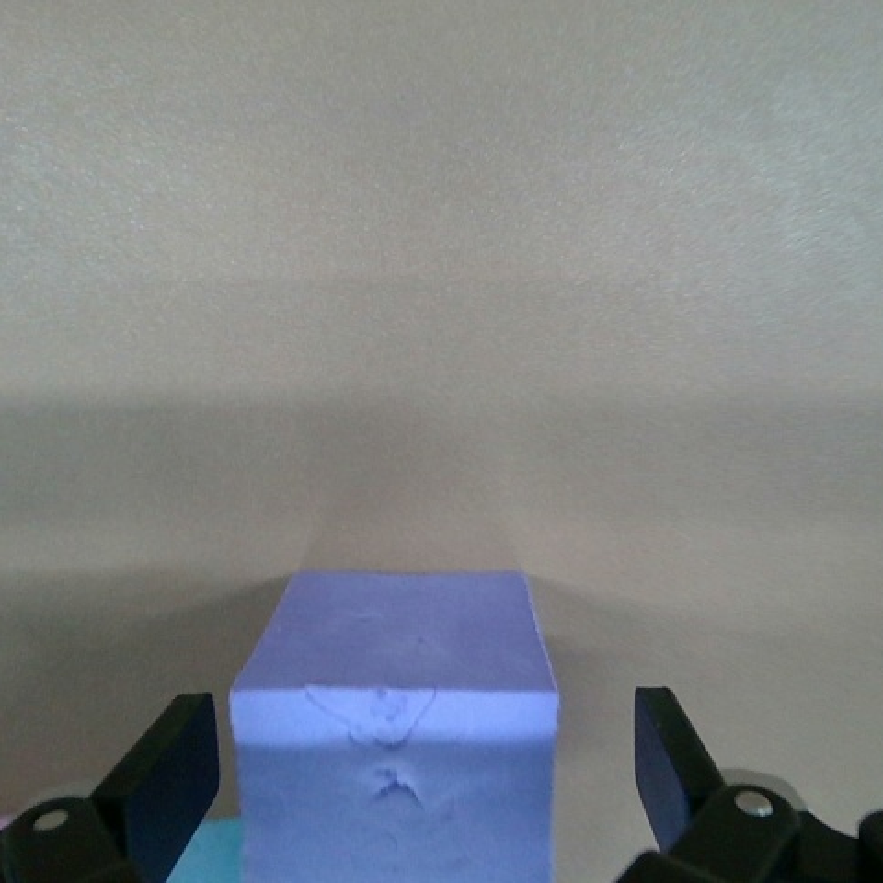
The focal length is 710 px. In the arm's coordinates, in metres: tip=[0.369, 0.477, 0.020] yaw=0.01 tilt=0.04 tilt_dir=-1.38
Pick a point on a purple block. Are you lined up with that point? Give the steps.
Purple block: at (392, 720)
Where the gripper would land: (426, 703)
Error right in the picture ≈ -0.004 m
Error up in the picture ≈ 0.018 m (measured in the arm's xy plane; from this camera angle, the point appears below the landing spot)
Picture right, in the arm's axes = (cos(yaw), sin(yaw)) = (cos(0.01), sin(0.01)) = (1.000, 0.010)
Picture up, in the arm's axes = (-sin(yaw), cos(yaw)) = (-0.010, 1.000)
Move = error right × picture right + error up × picture up = -0.004 × (1.000, 0.010) + 0.018 × (-0.010, 1.000) = (-0.004, 0.018) m
New position = tip + move = (0.369, 0.477) + (-0.004, 0.018) = (0.365, 0.495) m
Distance to move = √((-0.004)² + 0.018²) = 0.018 m
Lined up (within 0.02 m)? 0.018 < 0.02, so yes
